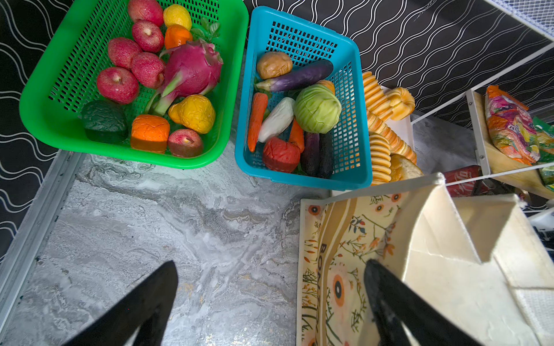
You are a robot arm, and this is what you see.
**Question:** Estimate the straight-line distance from the gripper tips to the blue basket at (356, 125). Give it in centimetres. Reply in plain English.
**Answer:** Straight-line range from the fingertips to the blue basket at (356, 125): 39.2 centimetres.

